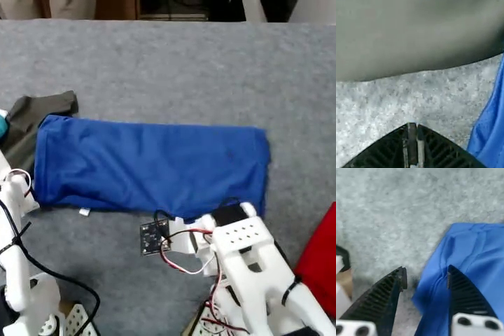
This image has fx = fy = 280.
<question>distance camera the dark olive shirt located at [398, 7]
Give it in centimeters.</question>
<answer>Approximately 12 cm</answer>
<question>Camera-to-point at [478, 43] range? Give it in centimeters.</question>
<answer>Approximately 13 cm</answer>
<question>Check whether the distance from the camera to the point at [420, 125] is below 6 cm.</question>
<answer>No</answer>
